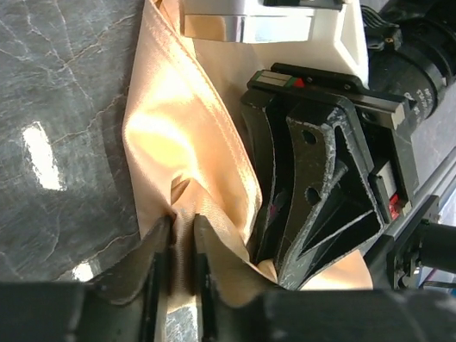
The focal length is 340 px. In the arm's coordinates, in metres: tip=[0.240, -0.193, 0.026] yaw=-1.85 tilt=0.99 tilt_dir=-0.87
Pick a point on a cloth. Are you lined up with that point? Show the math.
Cloth: at (190, 168)
Where the gripper would land, going straight down: (181, 224)
Gap right in the image ≈ 0.014 m
Gap up in the image ≈ 0.024 m
Image right, in the arm's axes = (cos(yaw), sin(yaw)) = (cos(-1.85), sin(-1.85)) = (-0.276, -0.961)
Image up, in the arm's axes = (-sin(yaw), cos(yaw)) = (0.961, -0.276)
Move = gap right * image right + gap up * image up = 0.014 * (-0.276, -0.961) + 0.024 * (0.961, -0.276) = (0.019, -0.020) m
Target = tip + move = (0.240, -0.193) + (0.019, -0.020) = (0.259, -0.213) m
Distance to move = sqrt(0.019^2 + (-0.020)^2) = 0.028 m
Lined up (within 0.02 m)? 0.028 >= 0.02, so no
